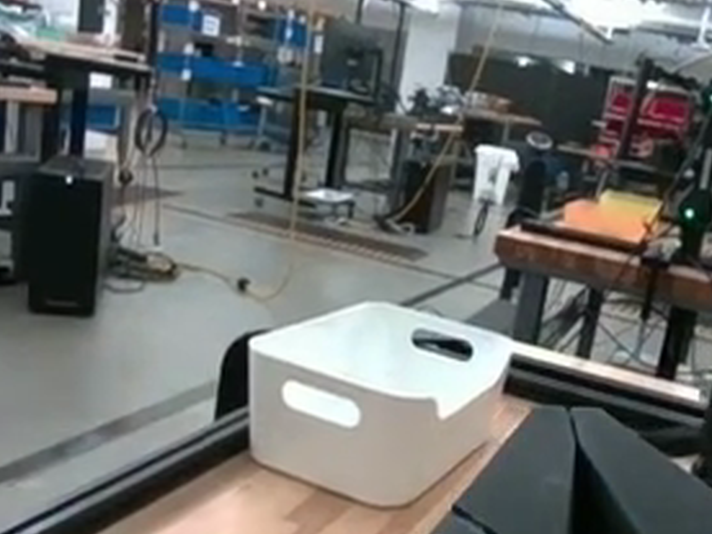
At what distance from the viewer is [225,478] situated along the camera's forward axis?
56.0cm

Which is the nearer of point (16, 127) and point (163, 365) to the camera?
point (163, 365)

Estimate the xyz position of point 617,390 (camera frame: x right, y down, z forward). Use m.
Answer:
(0.258, 0.122, 0.792)

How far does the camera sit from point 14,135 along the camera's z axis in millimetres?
4109

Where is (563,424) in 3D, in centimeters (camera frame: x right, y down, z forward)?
(2.5, 1.9, 9.6)

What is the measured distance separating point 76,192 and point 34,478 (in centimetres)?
158.1

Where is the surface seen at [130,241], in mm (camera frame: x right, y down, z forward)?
(-1188, -133, 4795)

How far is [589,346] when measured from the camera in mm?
2766

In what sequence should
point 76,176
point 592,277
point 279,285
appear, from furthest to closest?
point 279,285 → point 76,176 → point 592,277

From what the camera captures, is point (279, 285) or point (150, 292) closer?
point (150, 292)

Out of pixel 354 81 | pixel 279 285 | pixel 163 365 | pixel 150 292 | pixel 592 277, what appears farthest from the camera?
pixel 354 81

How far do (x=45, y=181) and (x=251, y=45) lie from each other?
252.4cm

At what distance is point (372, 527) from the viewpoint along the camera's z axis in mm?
518

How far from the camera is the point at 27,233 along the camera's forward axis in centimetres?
363.5

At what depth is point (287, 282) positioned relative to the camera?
4520mm

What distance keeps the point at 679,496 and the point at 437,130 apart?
220.12 inches

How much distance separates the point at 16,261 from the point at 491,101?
118.84 inches

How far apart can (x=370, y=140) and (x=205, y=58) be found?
125.5 centimetres

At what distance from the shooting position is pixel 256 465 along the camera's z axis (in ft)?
1.917

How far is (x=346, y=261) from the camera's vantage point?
5.095 m

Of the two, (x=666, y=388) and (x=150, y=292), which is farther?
(x=150, y=292)

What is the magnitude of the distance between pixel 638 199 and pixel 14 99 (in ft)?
8.714

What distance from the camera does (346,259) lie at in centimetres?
509.6
